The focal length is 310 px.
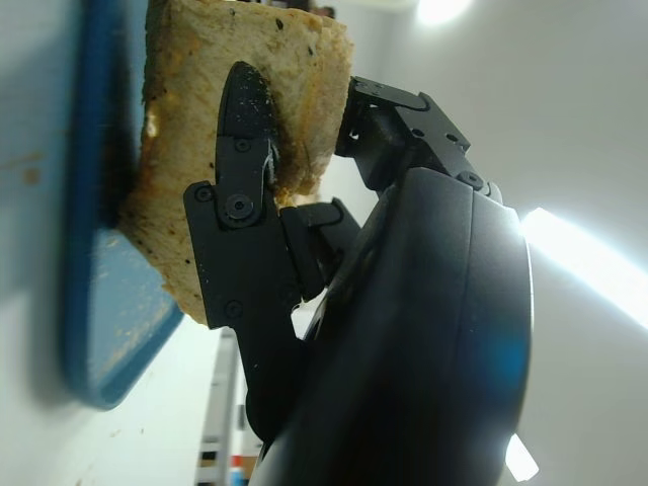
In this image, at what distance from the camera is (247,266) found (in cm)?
7.6

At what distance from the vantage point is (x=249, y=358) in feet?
0.232

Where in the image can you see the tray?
(101, 333)

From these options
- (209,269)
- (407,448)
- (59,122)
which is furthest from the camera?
(59,122)

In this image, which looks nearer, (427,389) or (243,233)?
(427,389)

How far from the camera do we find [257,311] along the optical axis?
7.3 cm

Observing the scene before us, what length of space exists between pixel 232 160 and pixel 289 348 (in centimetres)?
5.1

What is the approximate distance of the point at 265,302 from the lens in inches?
2.92

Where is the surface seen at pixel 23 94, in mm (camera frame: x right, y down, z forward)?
(-92, -46, 94)

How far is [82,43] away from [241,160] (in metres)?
0.090

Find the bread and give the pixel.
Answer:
(204, 42)

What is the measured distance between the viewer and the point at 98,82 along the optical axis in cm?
11.5

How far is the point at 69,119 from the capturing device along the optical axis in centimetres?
11.3

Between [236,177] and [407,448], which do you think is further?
[236,177]

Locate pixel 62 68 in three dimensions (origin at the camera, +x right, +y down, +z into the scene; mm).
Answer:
(-90, -61, 106)

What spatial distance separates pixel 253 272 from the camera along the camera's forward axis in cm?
7.6

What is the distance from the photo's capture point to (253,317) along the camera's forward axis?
2.88 inches
